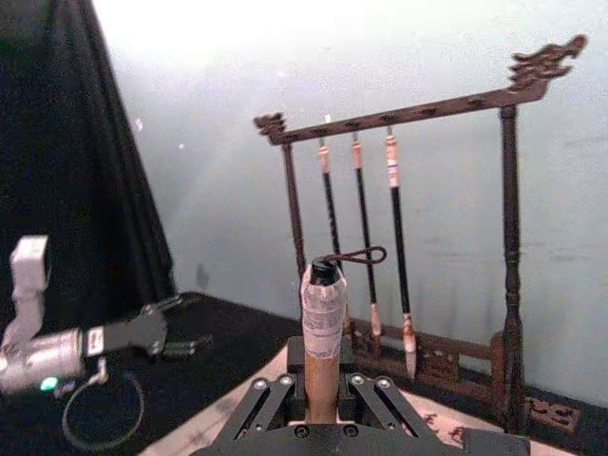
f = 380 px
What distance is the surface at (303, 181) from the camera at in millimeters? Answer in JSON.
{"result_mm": 632}

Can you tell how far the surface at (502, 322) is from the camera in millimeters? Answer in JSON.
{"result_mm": 463}

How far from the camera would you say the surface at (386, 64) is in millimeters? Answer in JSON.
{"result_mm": 479}

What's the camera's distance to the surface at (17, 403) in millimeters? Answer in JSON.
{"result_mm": 632}

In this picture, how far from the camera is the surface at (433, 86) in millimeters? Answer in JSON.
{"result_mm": 446}

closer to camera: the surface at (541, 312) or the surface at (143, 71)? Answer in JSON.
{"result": "surface at (541, 312)"}

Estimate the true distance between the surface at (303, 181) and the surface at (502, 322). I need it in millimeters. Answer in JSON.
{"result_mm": 357}

